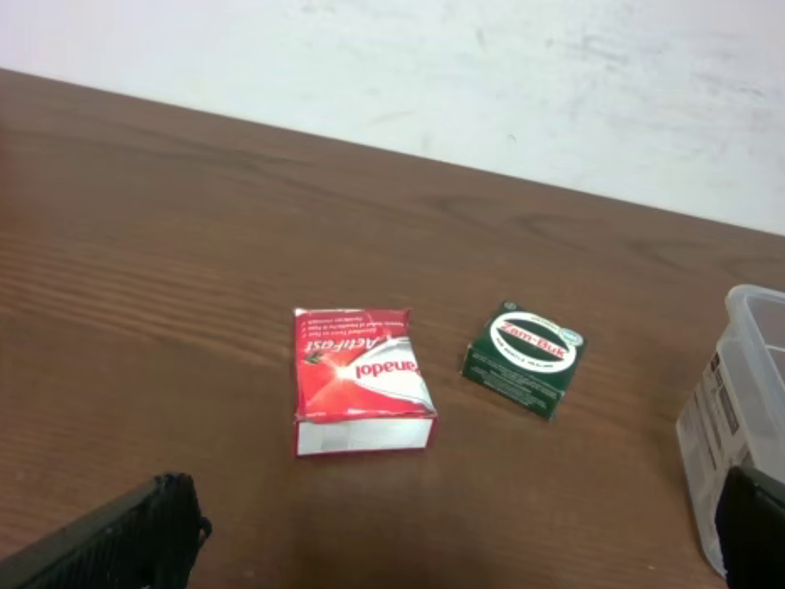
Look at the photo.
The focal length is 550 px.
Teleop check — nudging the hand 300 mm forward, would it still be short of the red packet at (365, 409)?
no

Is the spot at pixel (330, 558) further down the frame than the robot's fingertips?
yes

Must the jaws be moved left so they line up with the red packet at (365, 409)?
yes

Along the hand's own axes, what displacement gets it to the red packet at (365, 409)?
left: 39 mm, then down: 92 mm, then forward: 146 mm

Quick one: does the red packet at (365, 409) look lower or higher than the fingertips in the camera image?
higher

